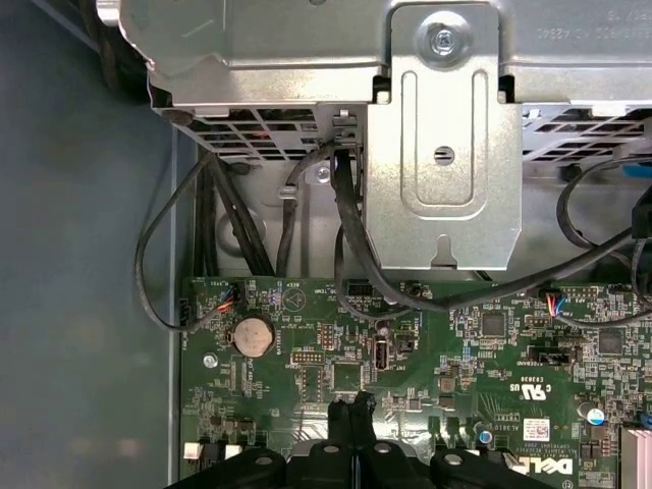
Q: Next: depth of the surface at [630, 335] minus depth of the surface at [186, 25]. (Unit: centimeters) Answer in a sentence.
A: The gap is 10.3 cm.
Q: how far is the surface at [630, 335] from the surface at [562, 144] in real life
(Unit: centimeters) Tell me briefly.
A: ~10.6 cm
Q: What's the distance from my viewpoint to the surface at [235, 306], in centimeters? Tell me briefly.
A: Depth: 21.3 cm.
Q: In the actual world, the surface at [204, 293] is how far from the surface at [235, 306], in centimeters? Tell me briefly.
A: Roughly 1.8 cm.
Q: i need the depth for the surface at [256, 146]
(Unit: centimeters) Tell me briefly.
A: Approximately 19.1 cm.
